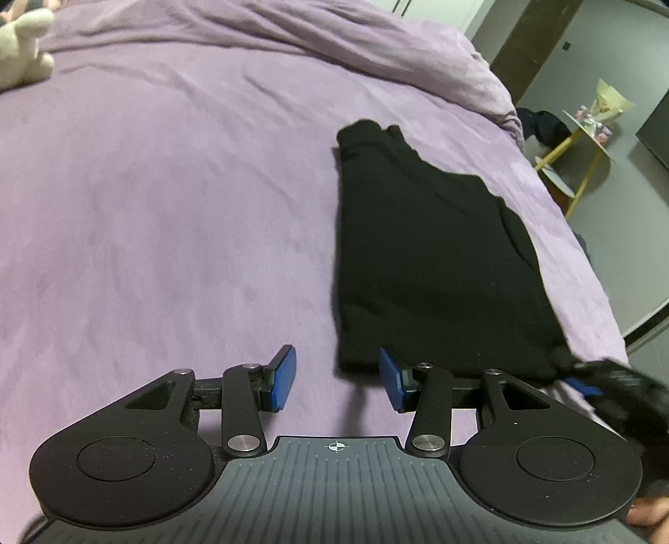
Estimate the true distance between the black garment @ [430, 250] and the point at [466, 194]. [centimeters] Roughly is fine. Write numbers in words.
Eleven centimetres.
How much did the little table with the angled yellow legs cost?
Can't tell from a photo.
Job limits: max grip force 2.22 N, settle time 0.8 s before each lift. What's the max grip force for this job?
2.22 N
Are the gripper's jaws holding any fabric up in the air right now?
No, nothing is lifted.
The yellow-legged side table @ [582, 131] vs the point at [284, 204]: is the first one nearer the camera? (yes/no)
No.
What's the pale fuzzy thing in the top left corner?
Looks like a plush toy.
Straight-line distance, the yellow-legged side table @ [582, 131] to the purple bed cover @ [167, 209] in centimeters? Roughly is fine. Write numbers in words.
Two hundred fourteen centimetres.
